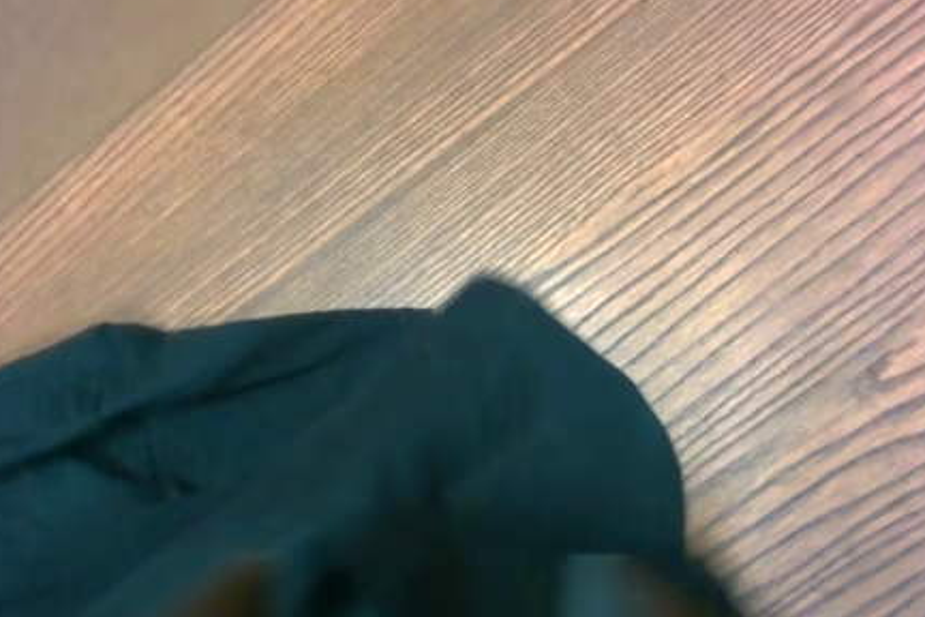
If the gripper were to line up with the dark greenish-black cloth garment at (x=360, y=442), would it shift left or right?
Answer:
left
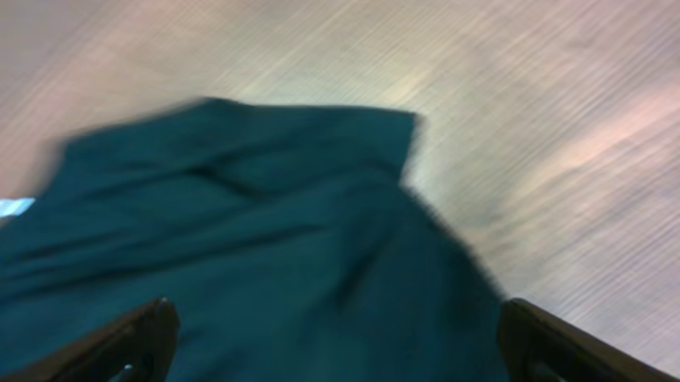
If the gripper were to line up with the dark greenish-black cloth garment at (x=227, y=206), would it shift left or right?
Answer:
left
